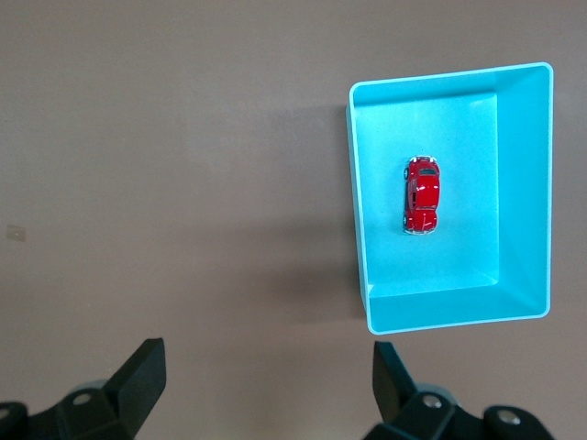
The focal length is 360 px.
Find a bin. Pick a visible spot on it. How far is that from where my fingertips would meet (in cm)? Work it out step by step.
Where the fingertips would meet: pixel (272, 350), depth ≈ 16.4 cm
Bin: pixel (449, 261), depth ≈ 55.2 cm
Forward = object depth − fingertip depth = 55.2 − 16.4 = 38.8 cm
Right of the fingertips ≈ 25.1 cm
Down from the fingertips ≈ 0.3 cm
Straight-line distance = √(forward² + right² + down²) = √(38.8² + 25.1² + 0.3²) = 46.2 cm
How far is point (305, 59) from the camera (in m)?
0.508
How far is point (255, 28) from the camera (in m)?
0.501
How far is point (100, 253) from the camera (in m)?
0.552
